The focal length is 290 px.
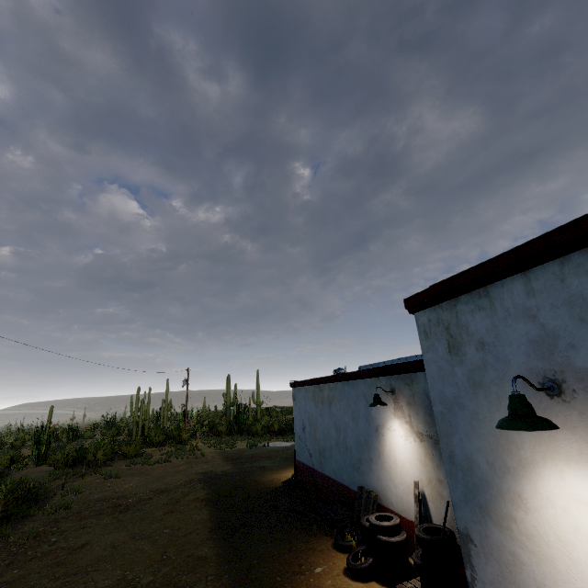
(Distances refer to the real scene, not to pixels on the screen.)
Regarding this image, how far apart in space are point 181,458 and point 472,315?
2578 centimetres

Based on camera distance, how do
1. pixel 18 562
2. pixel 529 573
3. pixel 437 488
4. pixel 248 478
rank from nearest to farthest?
pixel 529 573
pixel 437 488
pixel 18 562
pixel 248 478

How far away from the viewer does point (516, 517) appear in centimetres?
310

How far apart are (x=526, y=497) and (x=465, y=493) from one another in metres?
0.81

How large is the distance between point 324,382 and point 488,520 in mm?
7821

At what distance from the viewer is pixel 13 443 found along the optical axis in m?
49.4

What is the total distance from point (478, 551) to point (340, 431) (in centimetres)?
666

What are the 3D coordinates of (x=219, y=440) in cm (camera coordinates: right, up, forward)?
(-812, -1590, 3189)

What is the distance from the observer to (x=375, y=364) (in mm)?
13367

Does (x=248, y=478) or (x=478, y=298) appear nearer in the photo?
(x=478, y=298)

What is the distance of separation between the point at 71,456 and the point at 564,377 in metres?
28.8

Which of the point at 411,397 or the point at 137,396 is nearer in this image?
the point at 411,397

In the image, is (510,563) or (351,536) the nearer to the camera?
(510,563)

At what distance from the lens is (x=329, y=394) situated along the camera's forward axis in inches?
426

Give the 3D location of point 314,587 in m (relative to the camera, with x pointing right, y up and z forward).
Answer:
(0.41, -5.87, 5.88)

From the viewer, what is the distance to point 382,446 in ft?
25.5

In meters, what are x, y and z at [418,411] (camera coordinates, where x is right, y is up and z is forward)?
(2.81, -2.64, 6.64)

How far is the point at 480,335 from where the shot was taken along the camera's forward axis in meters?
3.59

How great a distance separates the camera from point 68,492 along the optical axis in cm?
1488

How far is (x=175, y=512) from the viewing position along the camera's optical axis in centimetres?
1053

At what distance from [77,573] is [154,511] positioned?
407 centimetres

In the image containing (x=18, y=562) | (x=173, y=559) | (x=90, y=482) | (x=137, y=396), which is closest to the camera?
(x=173, y=559)

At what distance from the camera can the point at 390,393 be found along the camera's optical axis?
24.9 feet
